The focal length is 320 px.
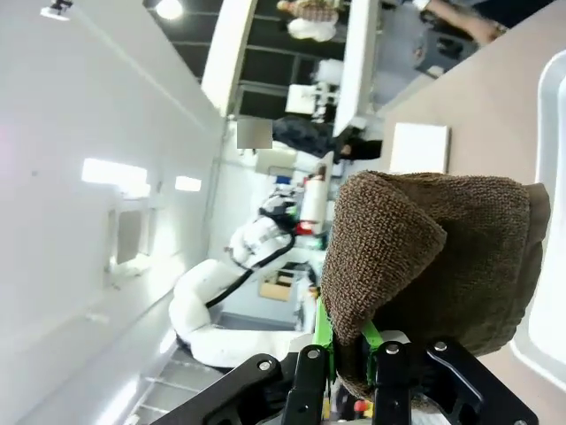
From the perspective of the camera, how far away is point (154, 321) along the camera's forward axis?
3713 millimetres

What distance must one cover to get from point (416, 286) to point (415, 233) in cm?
3.3

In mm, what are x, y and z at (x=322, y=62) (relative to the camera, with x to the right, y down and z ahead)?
(687, -2478, 4575)

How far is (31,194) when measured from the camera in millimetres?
1496

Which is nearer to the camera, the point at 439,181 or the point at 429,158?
the point at 439,181

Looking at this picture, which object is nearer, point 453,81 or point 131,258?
point 453,81

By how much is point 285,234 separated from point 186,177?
3.635 m

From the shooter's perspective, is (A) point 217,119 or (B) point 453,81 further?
(A) point 217,119

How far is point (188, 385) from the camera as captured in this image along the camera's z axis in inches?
143.30

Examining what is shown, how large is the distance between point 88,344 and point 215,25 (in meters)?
5.736

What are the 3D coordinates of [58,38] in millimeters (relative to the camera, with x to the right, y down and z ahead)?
(-1311, -1096, 1378)

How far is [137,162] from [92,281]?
1.218m

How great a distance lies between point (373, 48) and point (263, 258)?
4.607 ft

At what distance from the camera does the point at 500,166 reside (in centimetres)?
39.1

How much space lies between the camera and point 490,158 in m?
0.418

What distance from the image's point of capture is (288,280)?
319.1cm

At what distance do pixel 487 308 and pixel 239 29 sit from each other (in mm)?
6533

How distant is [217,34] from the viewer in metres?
5.413

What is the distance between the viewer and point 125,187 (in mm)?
2717

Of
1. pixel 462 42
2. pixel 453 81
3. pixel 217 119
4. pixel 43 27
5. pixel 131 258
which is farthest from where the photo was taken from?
pixel 217 119

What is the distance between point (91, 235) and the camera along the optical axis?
7.335 ft

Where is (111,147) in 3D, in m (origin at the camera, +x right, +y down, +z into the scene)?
(-1.367, -0.614, 2.370)

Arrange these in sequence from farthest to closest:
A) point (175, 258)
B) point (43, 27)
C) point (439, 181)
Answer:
point (175, 258) → point (43, 27) → point (439, 181)
